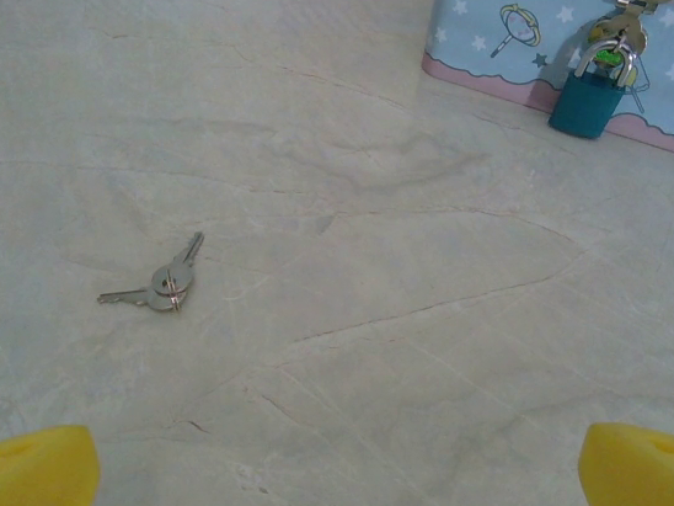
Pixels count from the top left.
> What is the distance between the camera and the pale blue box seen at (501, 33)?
22.6 cm or so.
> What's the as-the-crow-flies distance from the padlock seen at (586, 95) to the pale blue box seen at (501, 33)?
4.8 cm
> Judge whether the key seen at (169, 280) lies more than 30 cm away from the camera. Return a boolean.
False
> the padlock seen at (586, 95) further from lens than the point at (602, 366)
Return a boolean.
True
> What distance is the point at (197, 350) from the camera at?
Somewhere near 15.8 cm.
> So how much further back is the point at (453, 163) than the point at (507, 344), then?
It's 5.5 cm farther away.
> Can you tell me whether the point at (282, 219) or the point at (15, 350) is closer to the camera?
The point at (15, 350) is in front.
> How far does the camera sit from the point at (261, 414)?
Estimated at 14.6 cm.
